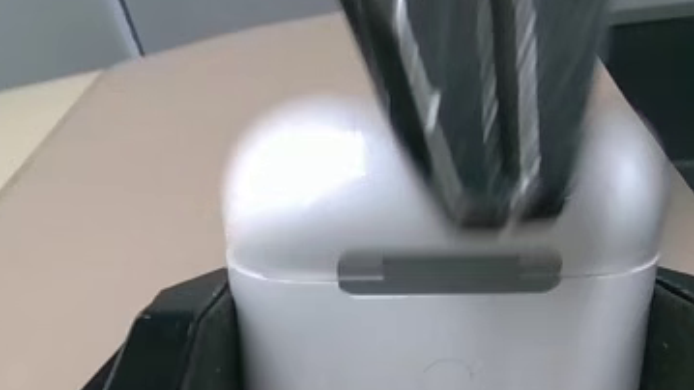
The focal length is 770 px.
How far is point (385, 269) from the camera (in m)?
0.08
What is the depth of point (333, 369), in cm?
8.8
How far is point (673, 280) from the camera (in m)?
0.09
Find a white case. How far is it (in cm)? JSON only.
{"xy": [381, 363], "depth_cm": 8.8}
